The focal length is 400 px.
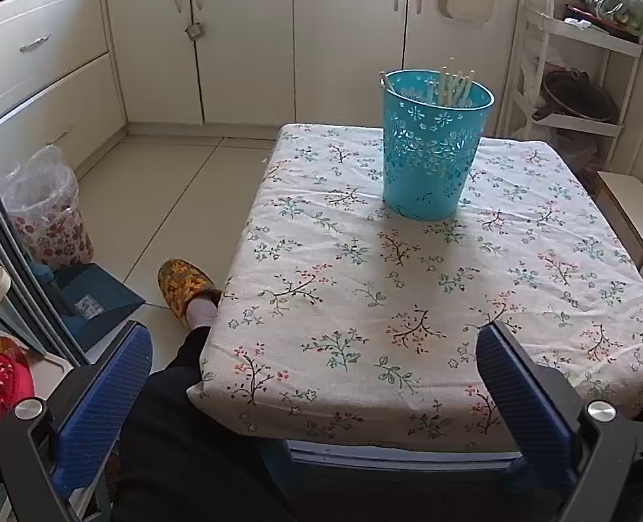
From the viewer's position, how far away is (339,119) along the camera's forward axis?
1.395m

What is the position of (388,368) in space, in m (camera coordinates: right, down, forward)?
(0.057, 0.094, 0.336)

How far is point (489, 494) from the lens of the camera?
61.1 centimetres

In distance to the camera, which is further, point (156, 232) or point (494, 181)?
point (156, 232)

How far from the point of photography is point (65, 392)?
0.252 ft

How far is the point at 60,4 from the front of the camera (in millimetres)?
912

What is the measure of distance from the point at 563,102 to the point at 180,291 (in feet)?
3.991

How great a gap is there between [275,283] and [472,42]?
3.780 feet

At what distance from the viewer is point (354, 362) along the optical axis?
0.342 metres

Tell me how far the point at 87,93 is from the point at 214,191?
632mm

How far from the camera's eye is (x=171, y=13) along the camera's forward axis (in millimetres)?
1158

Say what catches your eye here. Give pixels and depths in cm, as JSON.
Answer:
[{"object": "turquoise perforated basket", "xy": [436, 152], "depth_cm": 41.8}, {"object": "worktop", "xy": [380, 309], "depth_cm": 38.6}, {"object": "utensils", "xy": [456, 88], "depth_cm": 45.4}]

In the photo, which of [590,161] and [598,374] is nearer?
[598,374]

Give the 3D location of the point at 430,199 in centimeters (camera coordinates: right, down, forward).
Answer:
(13.1, -7.2, 46.7)

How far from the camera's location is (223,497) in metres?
0.265

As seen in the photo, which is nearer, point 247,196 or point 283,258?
point 283,258

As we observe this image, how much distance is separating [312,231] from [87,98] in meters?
1.258

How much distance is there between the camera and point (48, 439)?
2.50 inches
